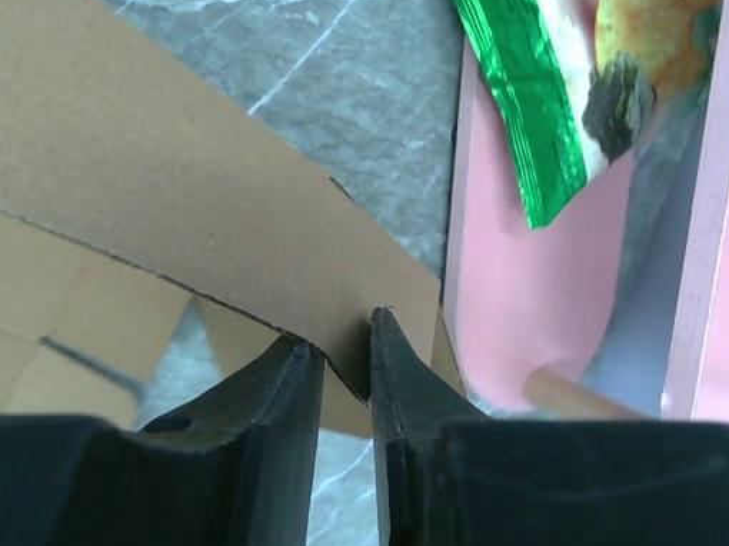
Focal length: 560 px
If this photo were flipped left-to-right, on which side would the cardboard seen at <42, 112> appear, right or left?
right
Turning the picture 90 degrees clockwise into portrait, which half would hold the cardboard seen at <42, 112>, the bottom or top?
top
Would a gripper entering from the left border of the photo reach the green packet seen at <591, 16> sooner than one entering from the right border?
no
